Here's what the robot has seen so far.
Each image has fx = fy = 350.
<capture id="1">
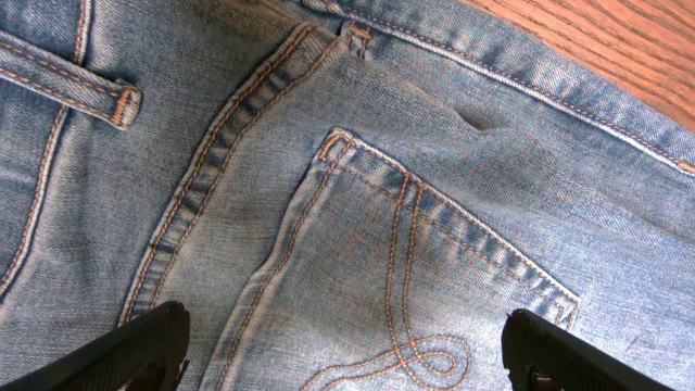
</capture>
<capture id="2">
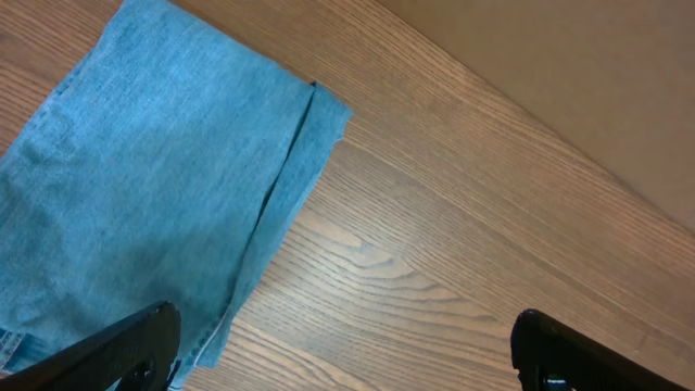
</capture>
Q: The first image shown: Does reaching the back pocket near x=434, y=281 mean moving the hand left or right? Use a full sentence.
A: With the gripper as reference, the back pocket near x=434, y=281 sits to the right.
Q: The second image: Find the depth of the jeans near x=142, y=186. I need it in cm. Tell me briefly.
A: The scene depth at the jeans near x=142, y=186 is 28.5 cm.
